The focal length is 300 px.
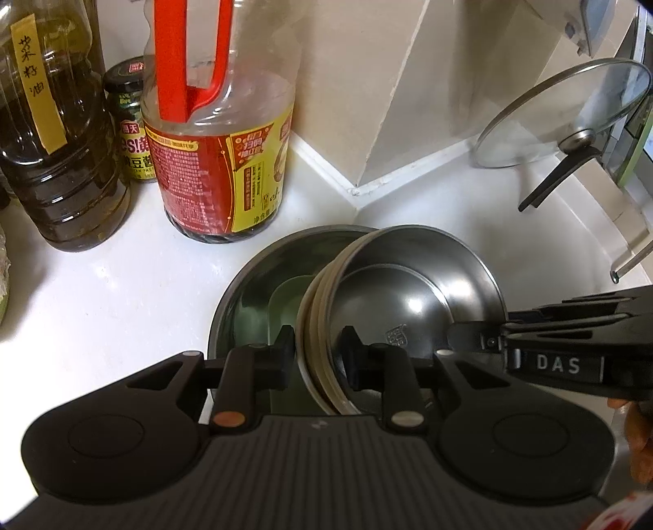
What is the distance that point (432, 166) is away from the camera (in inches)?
11.73

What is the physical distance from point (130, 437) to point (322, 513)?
0.042 metres

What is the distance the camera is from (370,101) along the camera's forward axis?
18.9 cm

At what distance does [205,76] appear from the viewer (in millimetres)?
141

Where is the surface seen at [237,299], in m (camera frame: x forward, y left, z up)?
(0.204, 0.056, -0.027)

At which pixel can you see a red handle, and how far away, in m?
[173, 68], 0.123 m

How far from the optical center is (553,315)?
0.465ft

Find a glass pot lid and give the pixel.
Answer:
(563, 114)

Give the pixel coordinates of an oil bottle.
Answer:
(53,143)

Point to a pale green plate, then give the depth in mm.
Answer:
[286, 306], 226 mm

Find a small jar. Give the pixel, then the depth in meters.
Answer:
(131, 118), 0.211 meters

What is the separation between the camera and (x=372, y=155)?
0.218 metres

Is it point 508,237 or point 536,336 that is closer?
point 536,336

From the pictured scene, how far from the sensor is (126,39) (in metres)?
0.194

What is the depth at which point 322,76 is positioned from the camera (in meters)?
0.208

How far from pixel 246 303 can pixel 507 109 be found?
312mm

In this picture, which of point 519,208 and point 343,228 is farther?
point 519,208

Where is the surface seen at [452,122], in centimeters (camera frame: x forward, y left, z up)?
(26.7, -13.5, 13.9)

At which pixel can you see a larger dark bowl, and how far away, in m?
[261, 277], 0.221 m

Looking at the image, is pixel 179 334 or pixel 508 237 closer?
pixel 179 334

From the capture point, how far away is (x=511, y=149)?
36.5 centimetres

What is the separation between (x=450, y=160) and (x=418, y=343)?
23.3 centimetres

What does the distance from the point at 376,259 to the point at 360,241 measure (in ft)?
0.126
